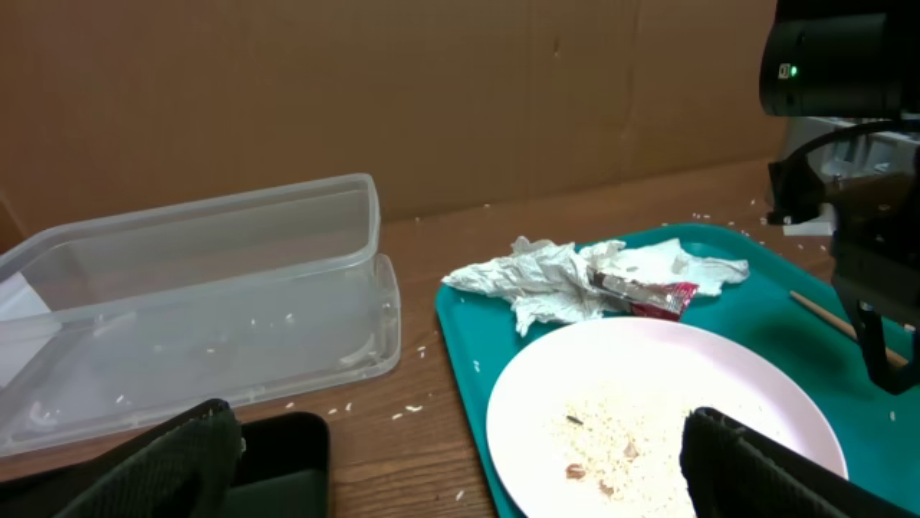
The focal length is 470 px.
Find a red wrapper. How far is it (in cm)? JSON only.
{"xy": [659, 301], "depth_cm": 34.2}
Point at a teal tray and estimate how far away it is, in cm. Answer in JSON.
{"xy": [752, 315], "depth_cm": 36.5}
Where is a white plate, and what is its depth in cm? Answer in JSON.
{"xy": [621, 347], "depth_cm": 33.0}
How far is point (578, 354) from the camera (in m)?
0.33
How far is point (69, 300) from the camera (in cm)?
43.0
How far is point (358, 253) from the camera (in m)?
0.32
